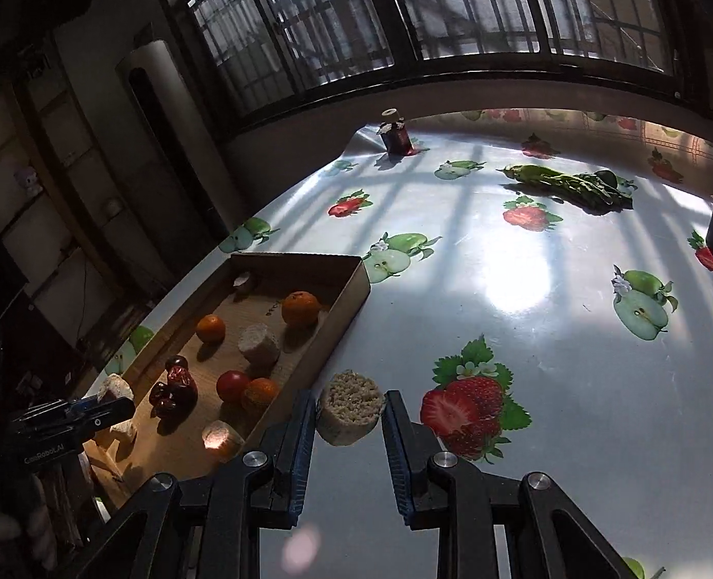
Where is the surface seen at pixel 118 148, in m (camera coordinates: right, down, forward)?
(-1.432, -0.909, 1.375)

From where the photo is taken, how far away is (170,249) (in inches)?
71.92

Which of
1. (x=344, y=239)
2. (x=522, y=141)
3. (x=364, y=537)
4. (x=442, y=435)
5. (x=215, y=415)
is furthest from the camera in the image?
(x=522, y=141)

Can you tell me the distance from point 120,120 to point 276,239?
6.061 feet

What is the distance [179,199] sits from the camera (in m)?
1.771

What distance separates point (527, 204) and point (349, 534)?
0.395 meters

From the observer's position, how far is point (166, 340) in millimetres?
317

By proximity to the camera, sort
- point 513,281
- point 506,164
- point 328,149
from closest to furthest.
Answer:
point 513,281 → point 506,164 → point 328,149

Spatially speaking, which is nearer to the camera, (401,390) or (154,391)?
(401,390)

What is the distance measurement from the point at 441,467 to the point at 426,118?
2.399 feet

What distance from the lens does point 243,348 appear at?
248mm

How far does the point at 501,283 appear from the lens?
0.263m

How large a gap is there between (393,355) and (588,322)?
16.4 cm

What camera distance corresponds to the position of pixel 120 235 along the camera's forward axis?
1.555 meters

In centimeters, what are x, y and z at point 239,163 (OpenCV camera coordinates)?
(-76.9, -85.4, 188.7)

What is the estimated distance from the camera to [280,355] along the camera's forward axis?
0.893ft

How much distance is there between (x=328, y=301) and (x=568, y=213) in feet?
1.006

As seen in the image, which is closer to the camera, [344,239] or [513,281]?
[513,281]

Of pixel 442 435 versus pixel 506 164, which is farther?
pixel 506 164

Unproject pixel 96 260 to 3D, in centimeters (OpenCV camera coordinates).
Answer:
(-161.9, -22.4, 147.0)

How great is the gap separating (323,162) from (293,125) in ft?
0.898

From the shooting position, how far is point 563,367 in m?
0.183

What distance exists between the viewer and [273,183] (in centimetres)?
187.2
